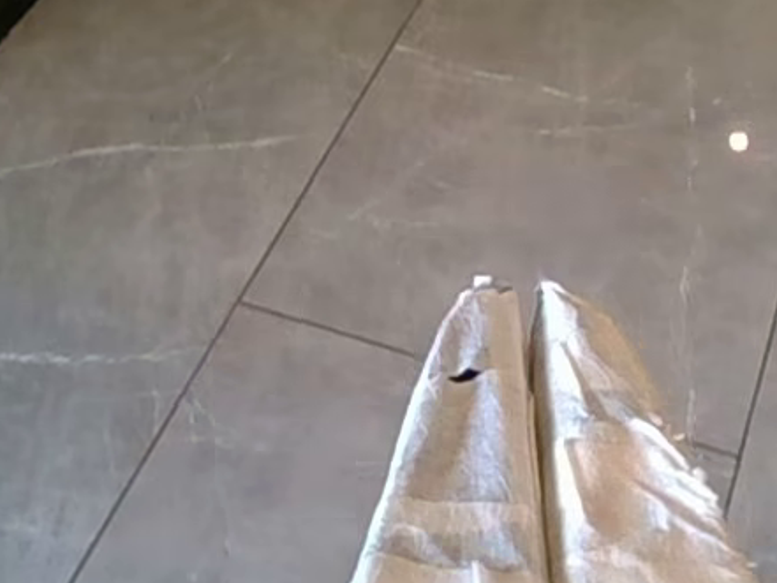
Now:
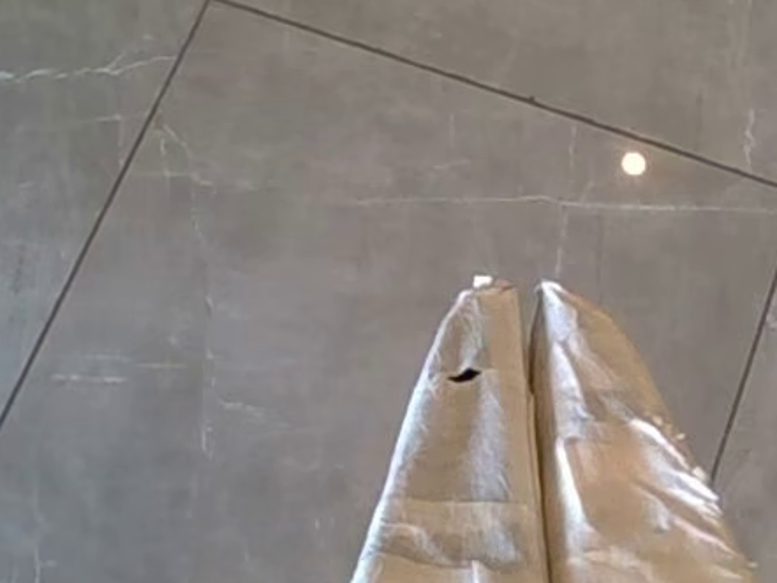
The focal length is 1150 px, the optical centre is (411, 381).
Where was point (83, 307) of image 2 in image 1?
[114, 548]
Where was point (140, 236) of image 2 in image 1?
[168, 490]
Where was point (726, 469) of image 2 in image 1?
out of view
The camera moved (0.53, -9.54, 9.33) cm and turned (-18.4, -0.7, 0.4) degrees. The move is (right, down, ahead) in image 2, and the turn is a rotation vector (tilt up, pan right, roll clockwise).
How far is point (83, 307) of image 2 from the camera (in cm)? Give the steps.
Same point in image 1: (114, 548)
Lens distortion: small
With the camera's turn undone = (114, 548) rotated by (18.4, 0.7, -0.4) degrees = (127, 177)
Parallax in y = 177 - 307 = -130 px
Pixels from centre = 177 - 381 = -204 px
Depth = (focal length * move down - pixels from centre * move ahead) / parallax = (1150 * (-9.54) - (-204) * 9.33) / (-130) = (-10971 - (-1903.32)) / (-130) = -9067.68 / (-130) = 69.8 cm
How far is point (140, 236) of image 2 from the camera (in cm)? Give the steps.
Same point in image 1: (168, 490)
Lens distortion: small
With the camera's turn undone = (168, 490) rotated by (18.4, 0.7, -0.4) degrees = (177, 118)
Parallax in y = 118 - 236 = -118 px
Pixels from centre = 118 - 381 = -263 px
Depth = (focal length * move down - pixels from centre * move ahead) / parallax = (1150 * (-9.54) - (-263) * 9.33) / (-118) = (-10971 - (-2453.79)) / (-118) = -8517.21 / (-118) = 72.2 cm
